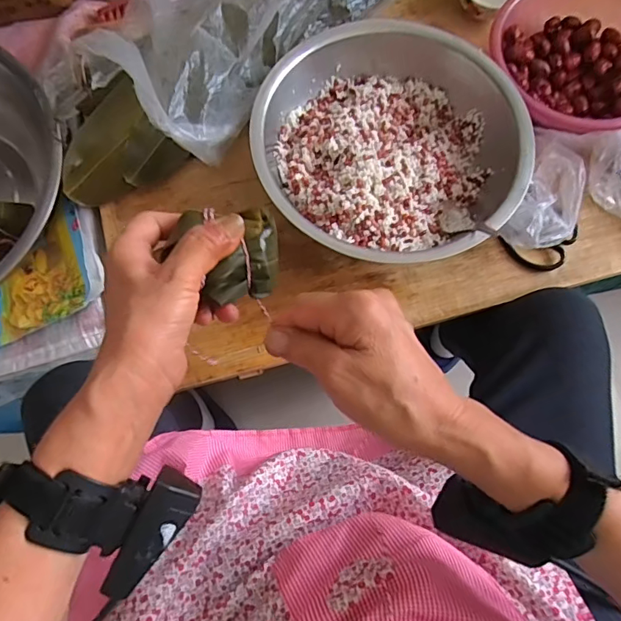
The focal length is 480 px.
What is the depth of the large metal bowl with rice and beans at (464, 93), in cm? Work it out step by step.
Edge pixels: (250, 140), (535, 140)
Real size: about 34.5 cm
Size in pixels = 535 - 250 = 285 px
Distance = focal length * real size / size in pixels = 480 * 34.5 / 285 = 58.1 cm
